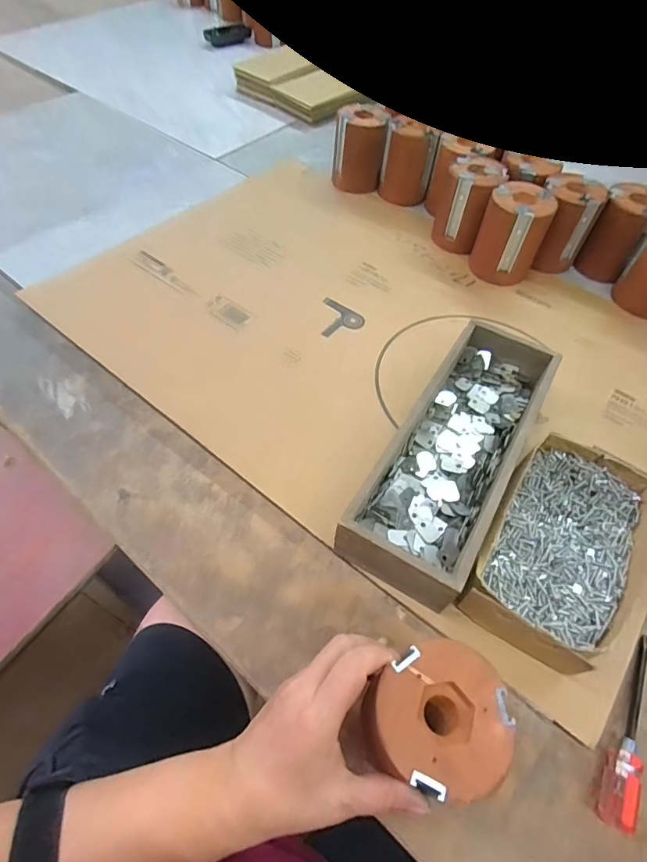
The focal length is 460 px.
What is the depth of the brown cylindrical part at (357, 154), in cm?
71.3
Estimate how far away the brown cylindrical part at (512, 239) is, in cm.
60.1
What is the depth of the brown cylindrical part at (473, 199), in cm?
63.2
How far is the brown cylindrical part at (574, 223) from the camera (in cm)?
61.4
